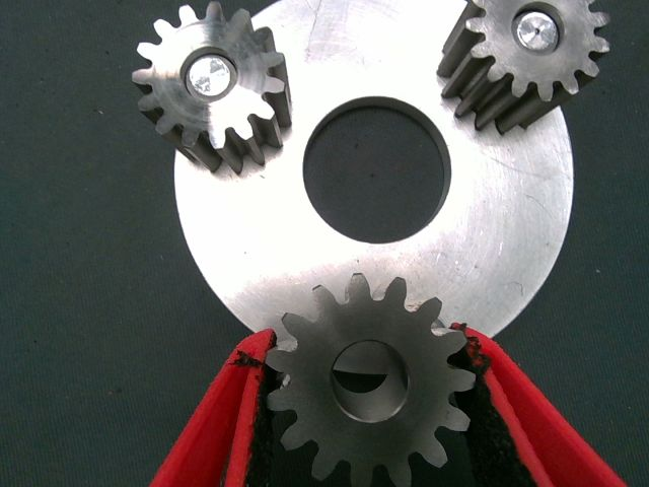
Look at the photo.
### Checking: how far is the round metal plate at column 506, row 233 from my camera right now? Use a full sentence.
From where the picture was taken, the round metal plate at column 506, row 233 is about 13.0cm away.

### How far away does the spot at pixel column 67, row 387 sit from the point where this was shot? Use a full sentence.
The scene depth at the spot at pixel column 67, row 387 is 13.0cm.

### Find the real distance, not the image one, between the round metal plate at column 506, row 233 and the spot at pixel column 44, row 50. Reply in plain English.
Straight-line distance, the round metal plate at column 506, row 233 to the spot at pixel column 44, row 50: 17.4cm.

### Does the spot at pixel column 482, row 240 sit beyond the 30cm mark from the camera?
Nope.

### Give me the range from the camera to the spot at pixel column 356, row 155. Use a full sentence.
The spot at pixel column 356, row 155 lies at roughly 13.6cm from the camera.

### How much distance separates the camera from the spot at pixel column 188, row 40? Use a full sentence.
Seen from the camera, the spot at pixel column 188, row 40 lies at a depth of 10.5cm.

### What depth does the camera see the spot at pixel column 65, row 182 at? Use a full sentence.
The spot at pixel column 65, row 182 lies at roughly 13.4cm from the camera.

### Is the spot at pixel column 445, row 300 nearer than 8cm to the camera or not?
Nope.

